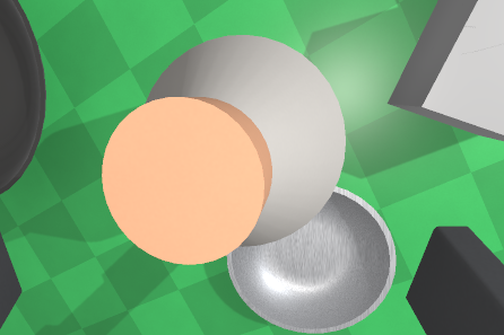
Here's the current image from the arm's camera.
The bowl @ (320, 268) lies roughly 154 mm from the fingertips.
To bring the tool in line with the block, nudge it right.
Along where the gripper points, the separation between its tips and the block is 62 mm.
